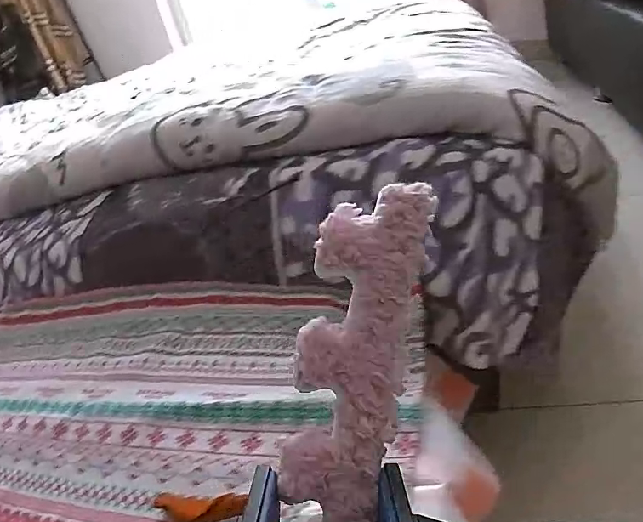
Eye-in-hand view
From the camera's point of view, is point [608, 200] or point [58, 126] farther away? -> Point [58, 126].
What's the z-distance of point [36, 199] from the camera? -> It's about 29.0 inches away.
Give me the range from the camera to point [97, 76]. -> Its depth is about 104.0 inches.
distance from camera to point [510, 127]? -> It's about 20.5 inches away.
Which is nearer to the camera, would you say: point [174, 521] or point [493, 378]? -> Point [174, 521] is closer.
